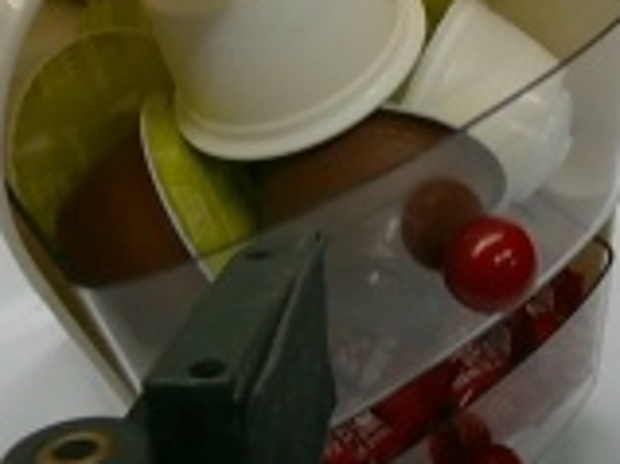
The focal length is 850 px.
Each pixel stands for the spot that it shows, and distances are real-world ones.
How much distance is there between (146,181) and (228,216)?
0.055ft

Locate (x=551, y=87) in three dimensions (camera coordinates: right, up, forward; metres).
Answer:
(0.044, 0.026, 0.150)

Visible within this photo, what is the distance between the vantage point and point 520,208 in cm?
15.8

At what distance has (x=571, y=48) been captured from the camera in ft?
0.610

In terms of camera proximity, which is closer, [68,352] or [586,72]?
[586,72]

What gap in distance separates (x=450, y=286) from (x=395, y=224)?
0.015 m

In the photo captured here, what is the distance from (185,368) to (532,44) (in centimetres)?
13.3

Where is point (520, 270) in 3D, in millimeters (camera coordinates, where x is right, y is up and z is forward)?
(36, -7, 142)

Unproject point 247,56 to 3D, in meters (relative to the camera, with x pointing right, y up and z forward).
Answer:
(-0.010, 0.031, 0.154)

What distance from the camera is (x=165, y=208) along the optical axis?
163 mm

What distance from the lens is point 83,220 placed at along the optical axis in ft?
0.563

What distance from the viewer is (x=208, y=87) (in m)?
0.159

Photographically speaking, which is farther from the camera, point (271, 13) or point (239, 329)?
point (271, 13)

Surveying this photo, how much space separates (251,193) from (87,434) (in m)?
0.098

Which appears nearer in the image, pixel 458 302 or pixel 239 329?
pixel 239 329

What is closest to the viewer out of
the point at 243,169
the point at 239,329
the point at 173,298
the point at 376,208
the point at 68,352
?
the point at 239,329

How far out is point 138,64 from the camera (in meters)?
0.191

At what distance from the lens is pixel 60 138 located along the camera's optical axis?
7.36 inches

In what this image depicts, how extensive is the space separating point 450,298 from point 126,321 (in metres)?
0.067

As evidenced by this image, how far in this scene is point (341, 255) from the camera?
0.145m

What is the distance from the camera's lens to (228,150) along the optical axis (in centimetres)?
16.3

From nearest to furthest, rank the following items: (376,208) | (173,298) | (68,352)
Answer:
(173,298)
(376,208)
(68,352)
